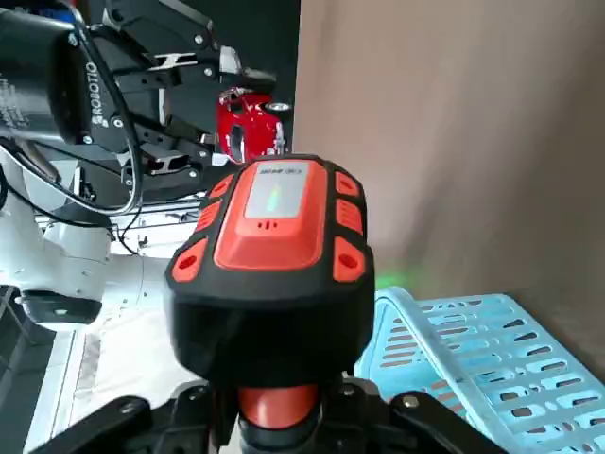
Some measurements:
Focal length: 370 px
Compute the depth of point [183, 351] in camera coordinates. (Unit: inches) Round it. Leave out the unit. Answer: 4
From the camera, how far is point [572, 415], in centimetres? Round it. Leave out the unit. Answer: 33
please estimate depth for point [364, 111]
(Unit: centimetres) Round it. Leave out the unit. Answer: 84
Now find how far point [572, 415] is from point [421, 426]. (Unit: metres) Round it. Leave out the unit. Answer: 0.34
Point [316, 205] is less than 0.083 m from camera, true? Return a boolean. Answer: false
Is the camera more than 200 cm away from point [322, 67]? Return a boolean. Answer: false
